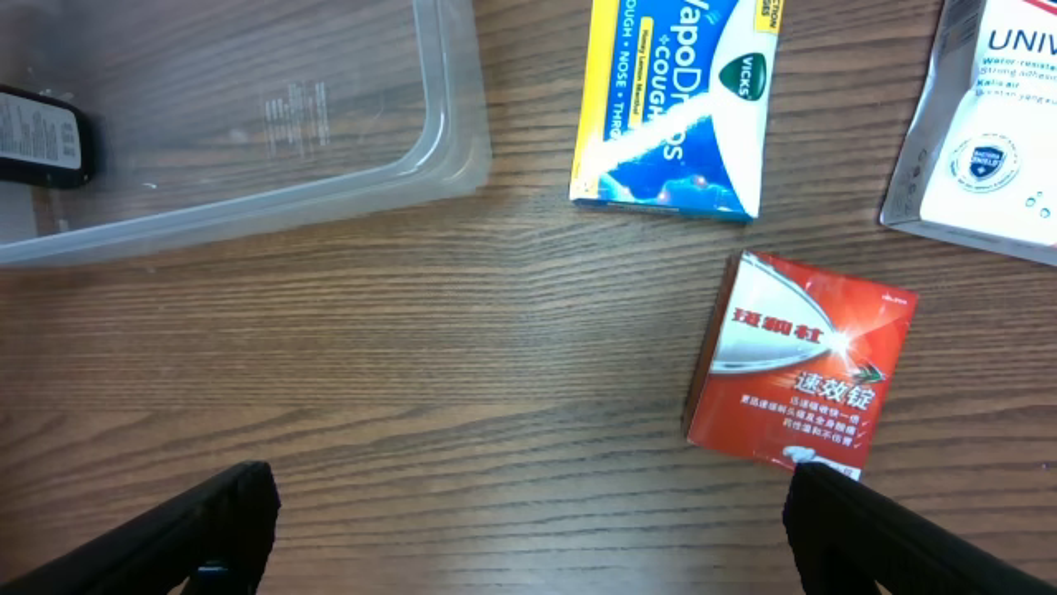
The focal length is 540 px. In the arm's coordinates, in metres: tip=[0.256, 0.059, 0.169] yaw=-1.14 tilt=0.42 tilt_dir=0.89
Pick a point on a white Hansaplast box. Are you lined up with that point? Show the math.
White Hansaplast box: at (975, 180)
Where the gripper would land: (595, 346)
Error right in the image: about 0.143 m
Error up in the image: about 0.073 m
Image right, in the arm's axes = (cos(yaw), sin(yaw)) = (cos(-1.14), sin(-1.14)) = (0.418, -0.909)
Image up, in the arm's axes = (-sin(yaw), cos(yaw)) = (0.909, 0.418)
Move = error right * image right + error up * image up = 0.143 * (0.418, -0.909) + 0.073 * (0.909, 0.418) = (0.126, -0.099) m
Goal = tip + move = (0.256, 0.059) + (0.126, -0.099) = (0.382, -0.040) m
Length of the move = sqrt(0.126^2 + (-0.099)^2) = 0.160 m
Lined up (within 0.02 m)? 0.160 >= 0.02, so no
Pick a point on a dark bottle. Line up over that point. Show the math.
Dark bottle: at (45, 131)
Where the gripper would land: (595, 346)
Error right in the image: about -0.311 m
Error up in the image: about 0.116 m
Image right, in the arm's axes = (cos(yaw), sin(yaw)) = (cos(-1.14), sin(-1.14)) = (0.418, -0.909)
Image up, in the arm's axes = (-sin(yaw), cos(yaw)) = (0.909, 0.418)
Move = error right * image right + error up * image up = -0.311 * (0.418, -0.909) + 0.116 * (0.909, 0.418) = (-0.025, 0.331) m
Goal = tip + move = (0.256, 0.059) + (-0.025, 0.331) = (0.231, 0.390) m
Length of the move = sqrt((-0.025)^2 + 0.331^2) = 0.332 m
Already lined up (within 0.02 m)? 0.332 >= 0.02, so no
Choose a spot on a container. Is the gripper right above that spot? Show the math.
Container: at (288, 116)
Where the gripper would land: (595, 346)
Error right in the image: about -0.176 m
Error up in the image: about 0.126 m
Image right, in the arm's axes = (cos(yaw), sin(yaw)) = (cos(-1.14), sin(-1.14)) = (0.418, -0.909)
Image up, in the arm's axes = (-sin(yaw), cos(yaw)) = (0.909, 0.418)
Move = error right * image right + error up * image up = -0.176 * (0.418, -0.909) + 0.126 * (0.909, 0.418) = (0.041, 0.213) m
Goal = tip + move = (0.256, 0.059) + (0.041, 0.213) = (0.297, 0.272) m
Length of the move = sqrt(0.041^2 + 0.213^2) = 0.217 m
Lined up (within 0.02 m)? 0.217 >= 0.02, so no
